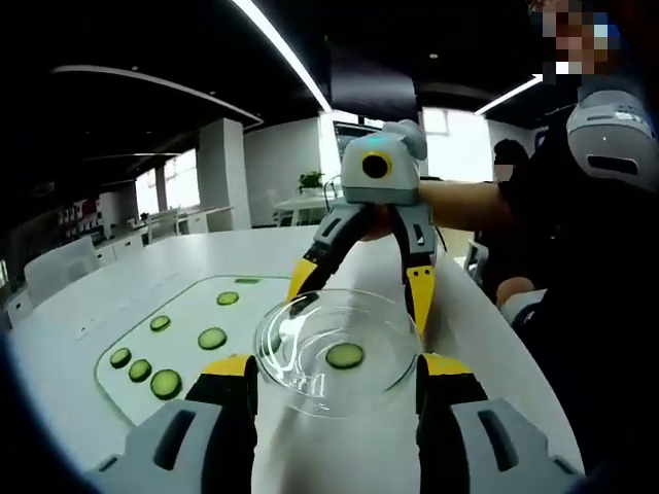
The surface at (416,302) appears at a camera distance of 0.15 m.
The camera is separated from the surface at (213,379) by 0.07 m.
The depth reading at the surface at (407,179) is 0.19 m.
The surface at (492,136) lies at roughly 3.63 m from the camera.
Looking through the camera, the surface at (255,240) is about 0.62 m away.
